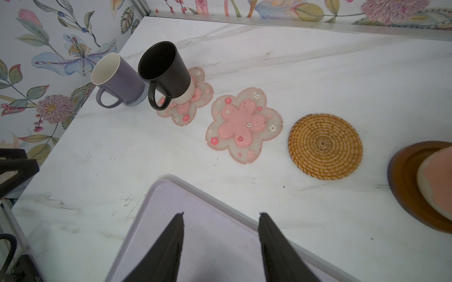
left or right of the gripper, the dark brown disc located at <406, 186>?
=> right
Teleop check — nudging the hand 10 centimetres forward, would it still be short of the rattan coaster located at <325, 146>?
=> yep
how far ahead along the gripper direction is the dark brown disc located at <406, 186>
(in centimetres) Digits only.
=> 9.9
